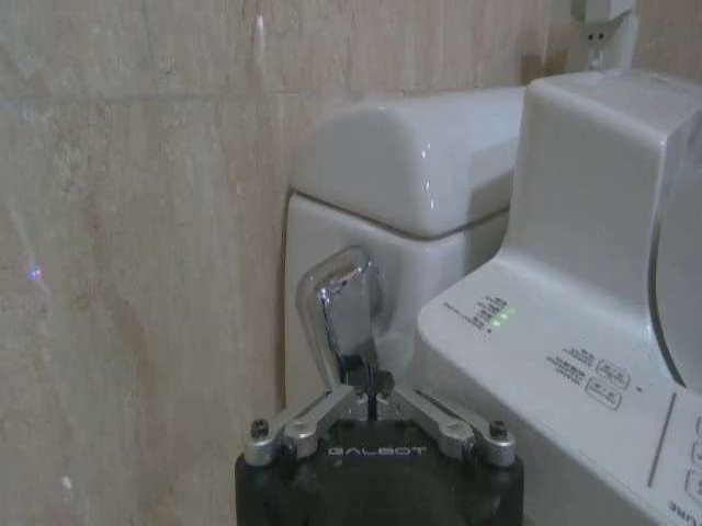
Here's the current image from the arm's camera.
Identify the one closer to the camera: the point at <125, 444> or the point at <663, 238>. the point at <663, 238>
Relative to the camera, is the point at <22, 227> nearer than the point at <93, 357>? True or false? true
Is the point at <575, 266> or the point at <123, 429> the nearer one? the point at <575, 266>
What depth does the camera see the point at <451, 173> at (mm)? 230 mm
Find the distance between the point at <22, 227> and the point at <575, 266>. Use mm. 312 mm
